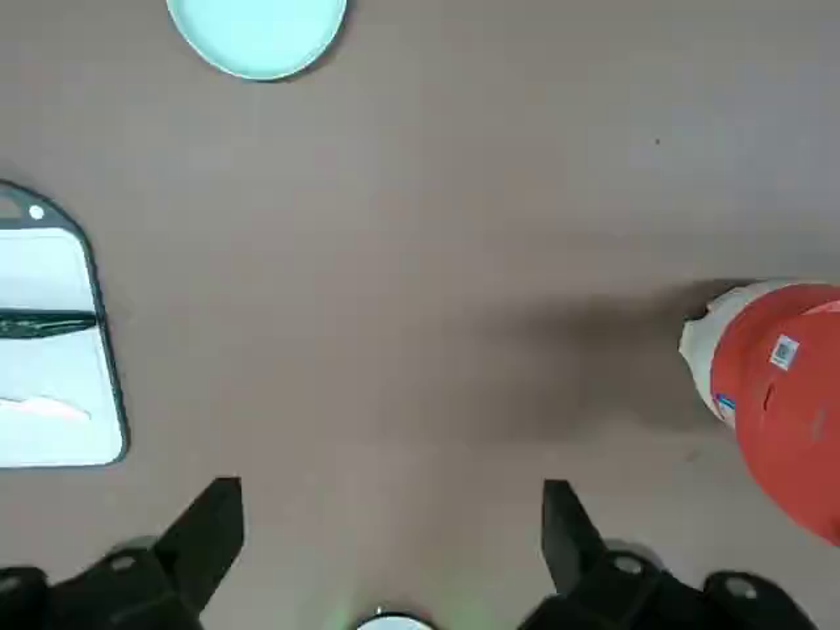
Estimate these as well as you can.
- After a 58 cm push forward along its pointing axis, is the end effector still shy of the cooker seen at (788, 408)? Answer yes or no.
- No
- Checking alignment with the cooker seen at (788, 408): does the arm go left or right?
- Easy: right.
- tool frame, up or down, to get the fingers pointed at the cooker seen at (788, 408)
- Shift down.
